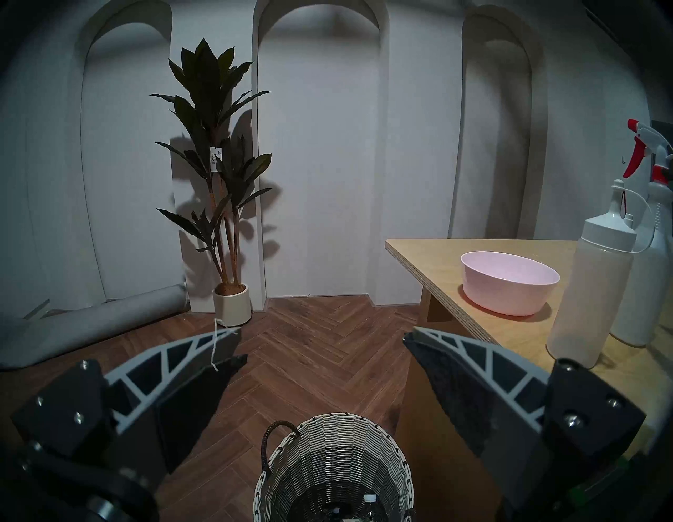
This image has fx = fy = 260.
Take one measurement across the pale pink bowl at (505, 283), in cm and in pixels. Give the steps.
True size ≈ 9.7 cm
Edge pixels: (463, 273), (549, 294)
Apparent size = sqrt((549 - 463)^2 + (294 - 273)^2) = 89 px
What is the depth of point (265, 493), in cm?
44.8
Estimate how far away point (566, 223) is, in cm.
183.8
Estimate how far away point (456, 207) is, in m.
1.900
